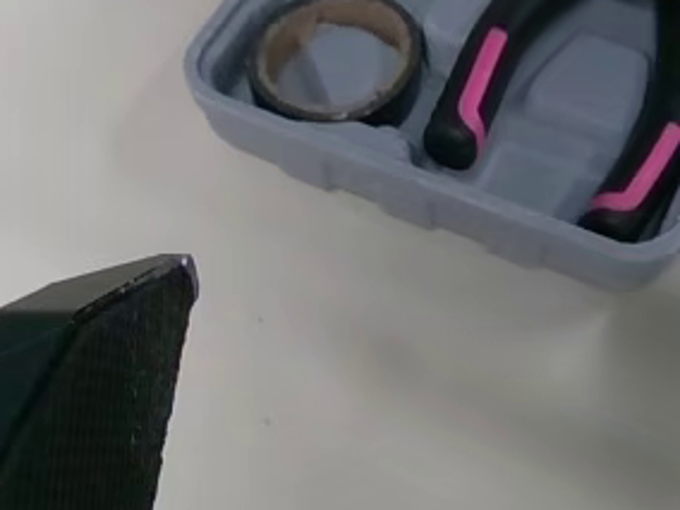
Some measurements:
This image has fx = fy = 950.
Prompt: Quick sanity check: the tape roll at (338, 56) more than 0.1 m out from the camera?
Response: yes

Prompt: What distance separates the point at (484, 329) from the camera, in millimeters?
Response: 202

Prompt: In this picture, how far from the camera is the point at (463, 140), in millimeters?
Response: 209

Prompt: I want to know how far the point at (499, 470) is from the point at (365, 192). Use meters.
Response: 0.069

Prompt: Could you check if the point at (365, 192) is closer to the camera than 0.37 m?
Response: yes

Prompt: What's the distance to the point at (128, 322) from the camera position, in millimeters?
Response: 86

